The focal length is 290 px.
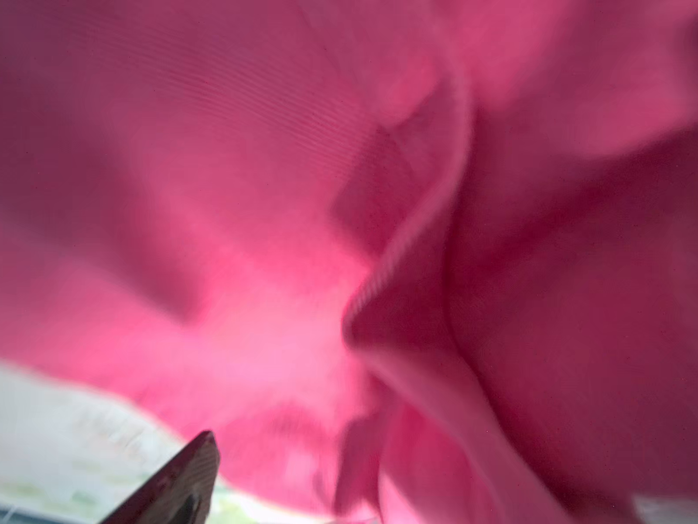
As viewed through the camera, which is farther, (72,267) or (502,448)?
(72,267)

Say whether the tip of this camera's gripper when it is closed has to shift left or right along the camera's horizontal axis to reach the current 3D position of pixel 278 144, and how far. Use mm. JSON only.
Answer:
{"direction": "left", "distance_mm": 23}

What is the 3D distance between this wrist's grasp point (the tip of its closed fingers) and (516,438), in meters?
0.052

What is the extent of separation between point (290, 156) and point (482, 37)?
0.057m

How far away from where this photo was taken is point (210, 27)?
7.4 centimetres

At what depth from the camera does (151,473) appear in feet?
0.824

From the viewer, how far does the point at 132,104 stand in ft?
0.275

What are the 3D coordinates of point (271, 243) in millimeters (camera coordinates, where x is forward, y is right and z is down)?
(111, -29, -6)

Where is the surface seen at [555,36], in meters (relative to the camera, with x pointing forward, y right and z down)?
(0.062, 0.044, -0.044)

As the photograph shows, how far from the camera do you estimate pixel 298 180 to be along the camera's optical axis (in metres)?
0.097

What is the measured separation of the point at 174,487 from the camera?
7.2cm

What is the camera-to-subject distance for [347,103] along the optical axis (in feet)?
0.268

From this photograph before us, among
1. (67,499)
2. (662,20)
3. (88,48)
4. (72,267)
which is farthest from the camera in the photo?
(67,499)

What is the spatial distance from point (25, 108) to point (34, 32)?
0.020 meters

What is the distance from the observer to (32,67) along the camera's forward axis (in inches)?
3.15

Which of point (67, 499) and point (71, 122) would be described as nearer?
point (71, 122)

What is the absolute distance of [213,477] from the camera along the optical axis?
0.092m

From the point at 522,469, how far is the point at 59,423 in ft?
0.965

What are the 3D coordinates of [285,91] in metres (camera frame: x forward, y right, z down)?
(0.081, -0.017, -0.043)

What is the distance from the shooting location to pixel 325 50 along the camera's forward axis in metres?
0.075

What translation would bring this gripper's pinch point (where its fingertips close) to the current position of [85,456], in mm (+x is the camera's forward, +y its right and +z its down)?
(149, -220, 97)

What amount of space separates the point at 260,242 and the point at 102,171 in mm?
52

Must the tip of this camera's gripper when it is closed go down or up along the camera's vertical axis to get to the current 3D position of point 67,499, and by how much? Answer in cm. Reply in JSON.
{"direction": "down", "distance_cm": 18.3}

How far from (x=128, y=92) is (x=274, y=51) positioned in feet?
0.140

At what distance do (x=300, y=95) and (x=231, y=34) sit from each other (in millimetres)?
20

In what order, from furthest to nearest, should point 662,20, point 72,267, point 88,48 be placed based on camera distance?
point 72,267 > point 88,48 > point 662,20
